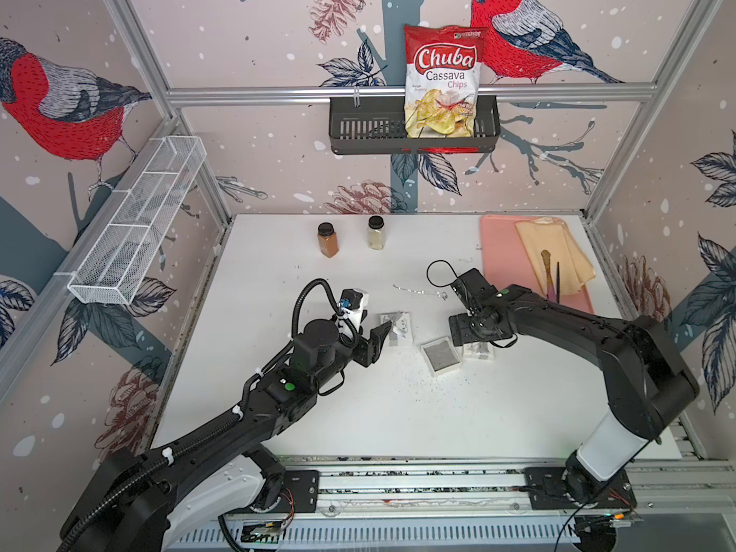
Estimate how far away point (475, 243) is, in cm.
115.8
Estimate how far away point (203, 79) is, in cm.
92.4
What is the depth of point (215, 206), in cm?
120.3
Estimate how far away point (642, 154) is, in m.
1.025
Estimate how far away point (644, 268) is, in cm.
101.5
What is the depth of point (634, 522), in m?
0.698
